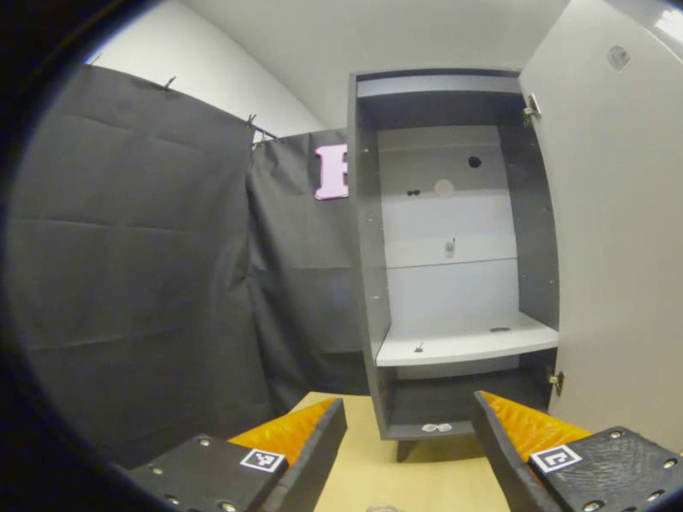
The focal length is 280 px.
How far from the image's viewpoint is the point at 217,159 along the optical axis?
117.6 cm

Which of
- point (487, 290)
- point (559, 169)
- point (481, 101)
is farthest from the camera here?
point (487, 290)

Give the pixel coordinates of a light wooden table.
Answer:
(454, 492)

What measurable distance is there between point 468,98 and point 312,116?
103.33 inches

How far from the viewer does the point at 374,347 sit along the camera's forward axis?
477 millimetres

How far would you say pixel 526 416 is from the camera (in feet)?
0.291

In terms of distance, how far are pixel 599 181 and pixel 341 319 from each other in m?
1.056

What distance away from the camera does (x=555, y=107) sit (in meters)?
0.303

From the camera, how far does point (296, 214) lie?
1.239 metres

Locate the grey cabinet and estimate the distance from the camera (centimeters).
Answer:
[454,253], 70.7 centimeters

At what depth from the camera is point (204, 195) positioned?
3.627 ft

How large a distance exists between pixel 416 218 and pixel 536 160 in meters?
0.374

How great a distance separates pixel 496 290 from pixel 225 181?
1.261m

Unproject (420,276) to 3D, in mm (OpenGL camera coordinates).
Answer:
(217, -64, -732)

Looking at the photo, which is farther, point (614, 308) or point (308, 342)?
point (308, 342)

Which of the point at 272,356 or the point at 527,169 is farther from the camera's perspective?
the point at 272,356

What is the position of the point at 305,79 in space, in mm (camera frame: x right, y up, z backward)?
(-454, 1811, -2024)

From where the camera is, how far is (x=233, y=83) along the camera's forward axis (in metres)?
1.663

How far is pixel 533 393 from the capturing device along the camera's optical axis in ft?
1.562
